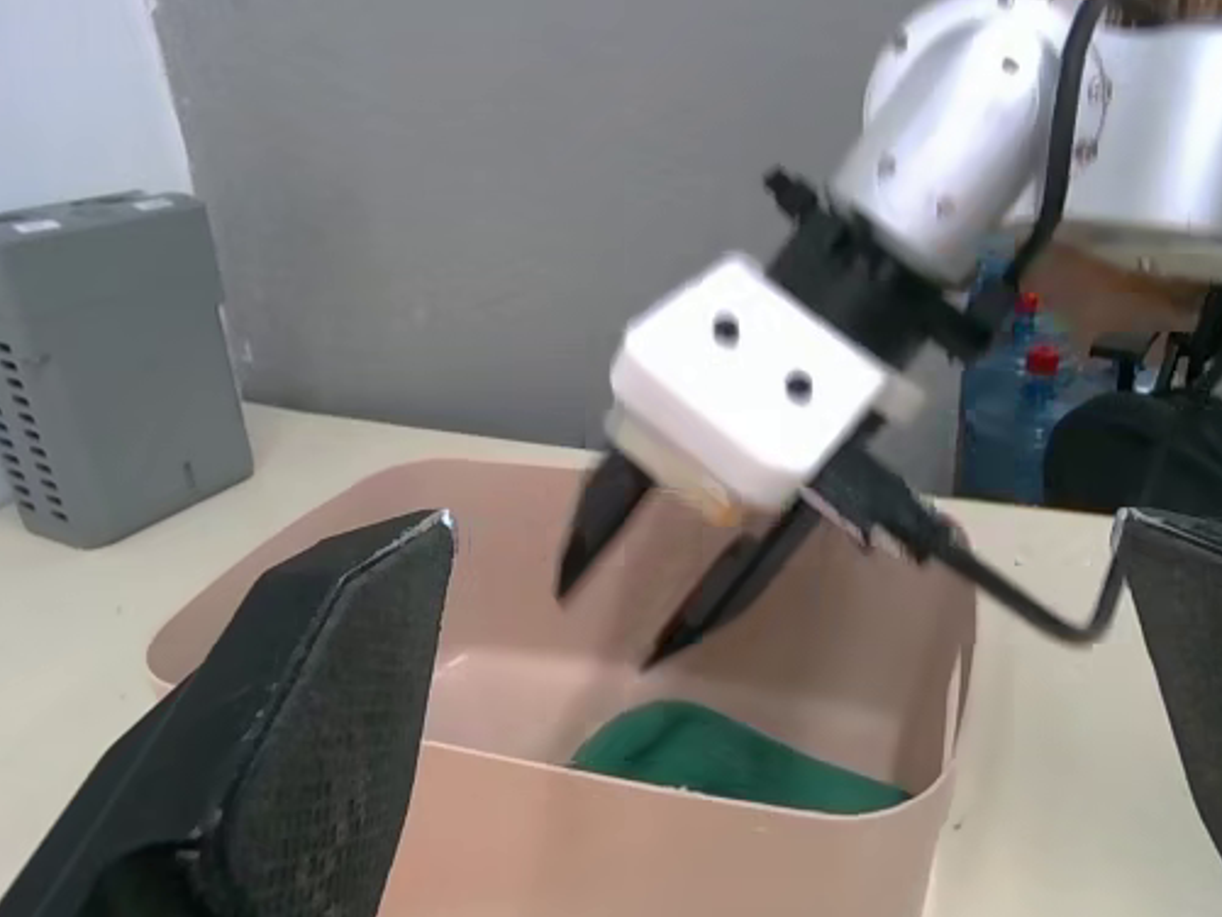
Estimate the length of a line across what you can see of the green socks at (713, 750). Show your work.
Physical span ≈ 10.1 cm
Opposite edges: (599, 730), (899, 785)
Apparent span = √((899 - 599)² + (785 - 730)²) = 305 px
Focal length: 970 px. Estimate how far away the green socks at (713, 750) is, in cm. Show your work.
Distance from the camera = focal length × physical span / apparent span = 970 × 10.1 / 305 = 32.1 cm
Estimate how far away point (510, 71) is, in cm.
59.4
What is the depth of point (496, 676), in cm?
40.0
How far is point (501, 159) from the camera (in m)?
0.62
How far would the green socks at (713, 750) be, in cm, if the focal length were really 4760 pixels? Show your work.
Distance from the camera = focal length × physical span / apparent span = 4760 × 10.1 / 305 = 157.6 cm
